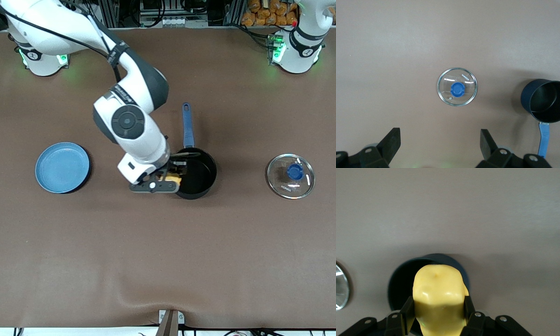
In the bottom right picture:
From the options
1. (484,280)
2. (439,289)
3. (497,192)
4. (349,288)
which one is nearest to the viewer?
(439,289)

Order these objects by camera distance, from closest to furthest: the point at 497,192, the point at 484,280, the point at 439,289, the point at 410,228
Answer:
the point at 439,289
the point at 497,192
the point at 484,280
the point at 410,228

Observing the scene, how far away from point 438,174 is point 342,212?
0.951 ft

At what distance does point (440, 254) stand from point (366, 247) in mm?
217

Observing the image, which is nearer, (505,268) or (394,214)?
(505,268)

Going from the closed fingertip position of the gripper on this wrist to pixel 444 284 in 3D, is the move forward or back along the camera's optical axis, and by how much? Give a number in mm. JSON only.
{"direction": "back", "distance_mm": 22}

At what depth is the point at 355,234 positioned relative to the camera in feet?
1.229

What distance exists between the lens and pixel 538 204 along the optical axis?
0.874 feet

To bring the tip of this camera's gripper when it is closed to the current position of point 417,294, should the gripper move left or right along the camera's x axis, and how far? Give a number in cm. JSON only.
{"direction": "left", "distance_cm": 2.3}

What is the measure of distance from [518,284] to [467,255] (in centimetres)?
12.9

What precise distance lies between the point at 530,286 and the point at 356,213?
472 millimetres

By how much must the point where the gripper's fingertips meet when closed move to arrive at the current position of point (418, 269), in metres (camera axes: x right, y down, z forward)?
(-0.066, -0.017, 0.174)

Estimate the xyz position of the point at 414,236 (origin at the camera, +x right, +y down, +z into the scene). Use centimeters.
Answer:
(-8.6, -3.9, 33.6)

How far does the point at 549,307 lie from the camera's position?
29.1 centimetres

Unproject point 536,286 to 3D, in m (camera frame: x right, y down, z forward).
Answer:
(0.190, 0.074, 0.290)

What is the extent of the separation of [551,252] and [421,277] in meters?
0.271

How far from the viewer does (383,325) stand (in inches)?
4.26

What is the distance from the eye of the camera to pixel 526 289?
296 mm

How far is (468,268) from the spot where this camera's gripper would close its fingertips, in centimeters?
16.5

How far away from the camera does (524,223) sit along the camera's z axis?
27.7 centimetres

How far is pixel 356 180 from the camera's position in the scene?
1.144 feet

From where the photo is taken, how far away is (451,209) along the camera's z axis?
30.6 centimetres

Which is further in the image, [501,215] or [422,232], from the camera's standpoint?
[422,232]

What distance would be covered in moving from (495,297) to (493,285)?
0.030 metres

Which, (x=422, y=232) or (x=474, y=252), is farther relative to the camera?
(x=422, y=232)

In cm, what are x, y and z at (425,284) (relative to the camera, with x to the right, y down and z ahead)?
(-2.5, 3.4, 14.2)

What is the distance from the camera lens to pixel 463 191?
0.294 m
